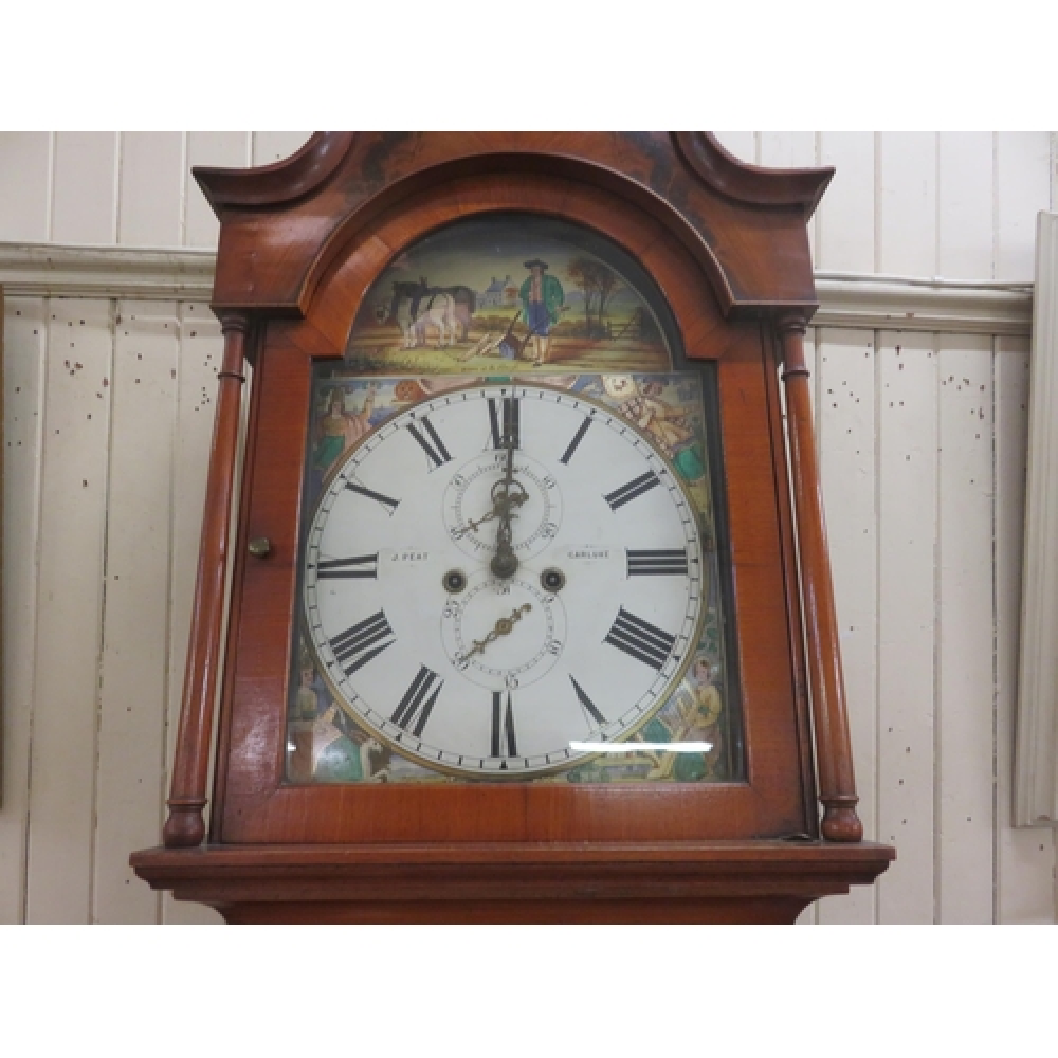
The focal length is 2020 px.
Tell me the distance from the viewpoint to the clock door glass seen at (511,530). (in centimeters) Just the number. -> 162.2
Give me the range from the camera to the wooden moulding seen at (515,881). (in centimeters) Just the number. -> 151.2
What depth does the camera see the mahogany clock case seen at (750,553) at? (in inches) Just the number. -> 62.9
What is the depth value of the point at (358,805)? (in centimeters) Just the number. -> 154.6
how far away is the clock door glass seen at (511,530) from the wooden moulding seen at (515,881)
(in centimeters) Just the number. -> 28.6
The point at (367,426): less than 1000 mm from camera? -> No
